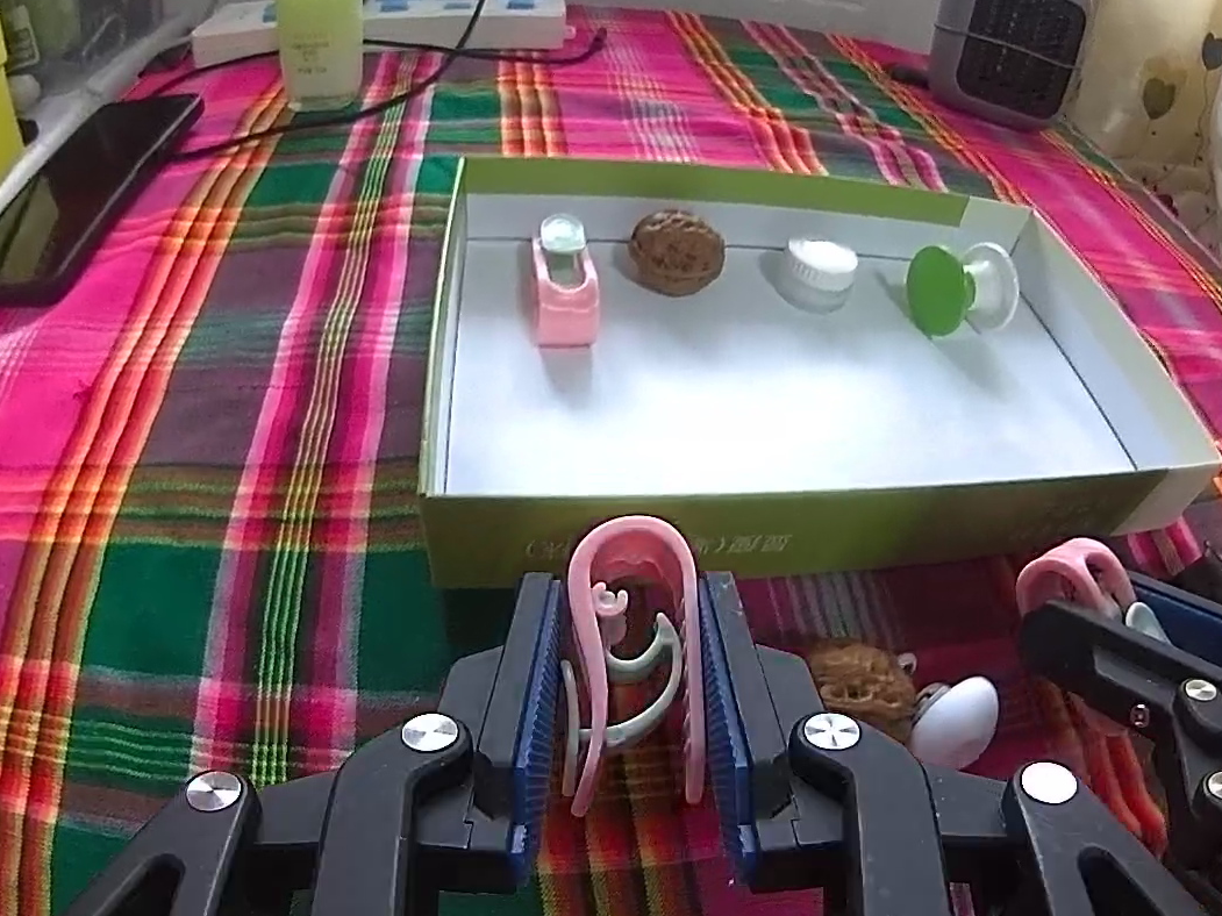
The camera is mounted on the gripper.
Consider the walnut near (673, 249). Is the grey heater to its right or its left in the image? right
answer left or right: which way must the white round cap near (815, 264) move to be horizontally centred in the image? left
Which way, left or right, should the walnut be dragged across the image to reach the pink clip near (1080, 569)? right
